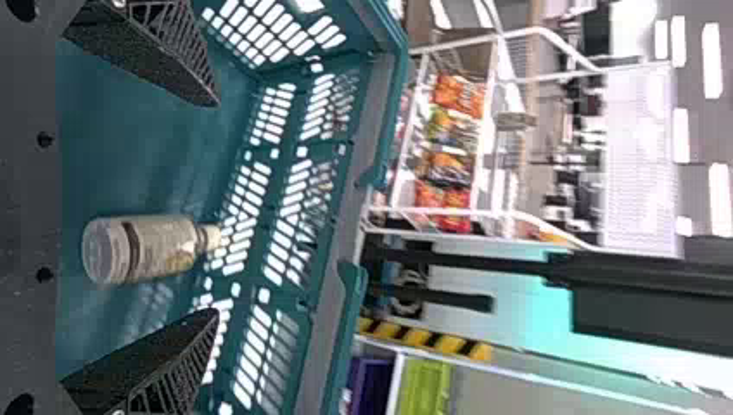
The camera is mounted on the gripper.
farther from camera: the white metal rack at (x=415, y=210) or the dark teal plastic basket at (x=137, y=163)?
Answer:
Probably the white metal rack.
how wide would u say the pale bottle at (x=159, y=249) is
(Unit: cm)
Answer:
Maybe 6.4cm.
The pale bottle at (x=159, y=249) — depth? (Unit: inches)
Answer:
Roughly 15.0in from the viewpoint.
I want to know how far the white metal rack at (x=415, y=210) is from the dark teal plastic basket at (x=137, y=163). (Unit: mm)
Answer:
That's roughly 890mm.
